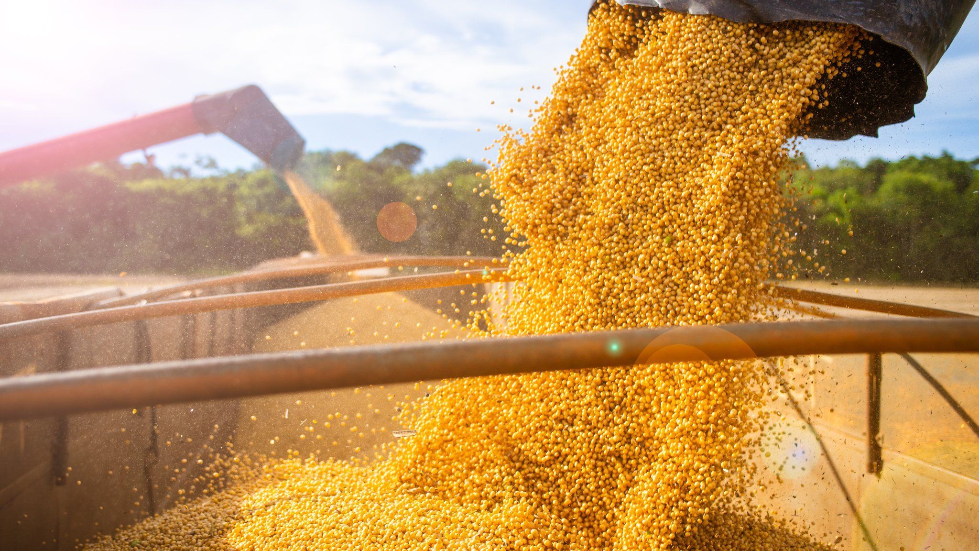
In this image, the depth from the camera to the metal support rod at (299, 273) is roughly 200.4 centimeters.
